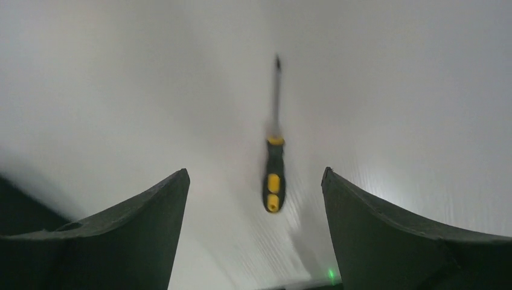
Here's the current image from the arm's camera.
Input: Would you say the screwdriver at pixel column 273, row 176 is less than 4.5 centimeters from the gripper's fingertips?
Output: no
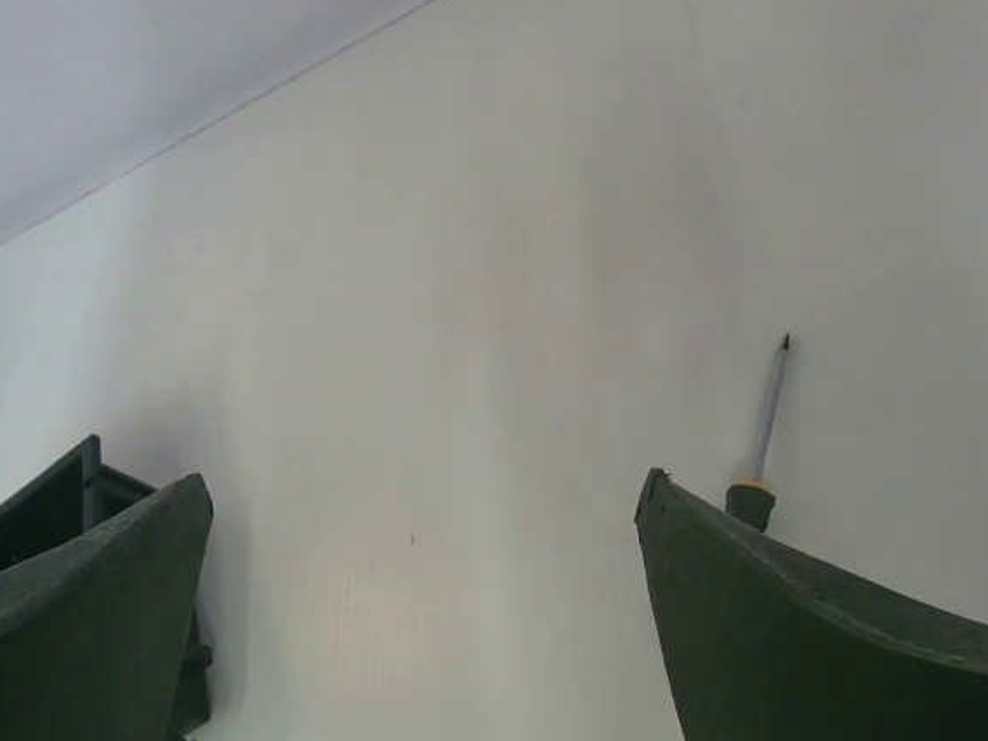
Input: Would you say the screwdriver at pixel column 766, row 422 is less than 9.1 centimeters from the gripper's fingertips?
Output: no
